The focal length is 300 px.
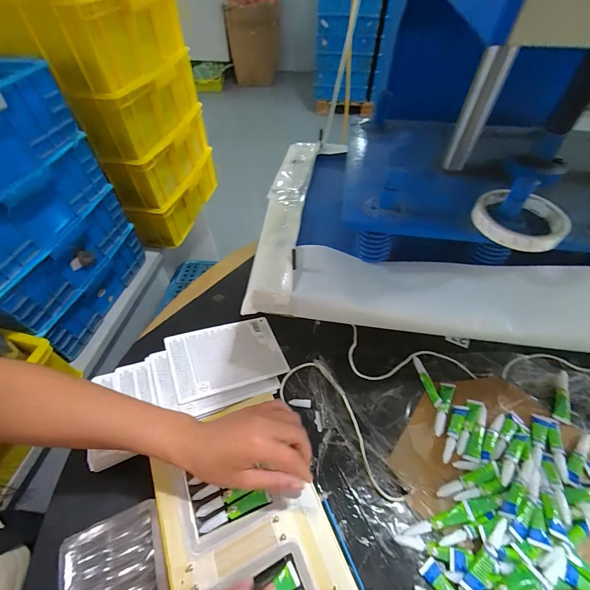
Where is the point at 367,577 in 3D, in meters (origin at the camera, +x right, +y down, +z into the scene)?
(0.081, 0.313, 0.337)

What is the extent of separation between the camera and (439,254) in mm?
393

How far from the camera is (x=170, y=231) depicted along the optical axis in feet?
2.897

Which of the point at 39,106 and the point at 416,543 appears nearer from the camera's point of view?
the point at 416,543

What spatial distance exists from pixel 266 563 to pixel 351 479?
0.135 m

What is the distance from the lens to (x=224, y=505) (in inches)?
13.80

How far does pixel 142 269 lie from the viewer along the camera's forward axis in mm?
884

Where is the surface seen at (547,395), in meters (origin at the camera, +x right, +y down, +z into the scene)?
(0.376, 0.149, 0.452)

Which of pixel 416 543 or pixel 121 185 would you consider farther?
pixel 121 185

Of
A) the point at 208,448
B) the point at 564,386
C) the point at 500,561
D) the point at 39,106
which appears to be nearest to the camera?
the point at 208,448

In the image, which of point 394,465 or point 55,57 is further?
point 55,57

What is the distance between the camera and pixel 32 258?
571 millimetres

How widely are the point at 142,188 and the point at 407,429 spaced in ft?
2.616

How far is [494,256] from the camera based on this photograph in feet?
1.250

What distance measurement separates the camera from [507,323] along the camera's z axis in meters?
0.350

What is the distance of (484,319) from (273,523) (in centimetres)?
33.2

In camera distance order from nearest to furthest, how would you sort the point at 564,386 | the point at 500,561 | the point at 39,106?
the point at 500,561, the point at 564,386, the point at 39,106

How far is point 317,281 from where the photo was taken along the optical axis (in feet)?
1.245

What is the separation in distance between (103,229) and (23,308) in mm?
246

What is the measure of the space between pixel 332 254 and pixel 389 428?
0.258 meters

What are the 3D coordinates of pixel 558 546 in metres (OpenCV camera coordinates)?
(0.287, 0.274, 0.332)

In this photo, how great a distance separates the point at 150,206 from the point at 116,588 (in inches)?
30.33

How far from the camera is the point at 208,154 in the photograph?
1023 millimetres
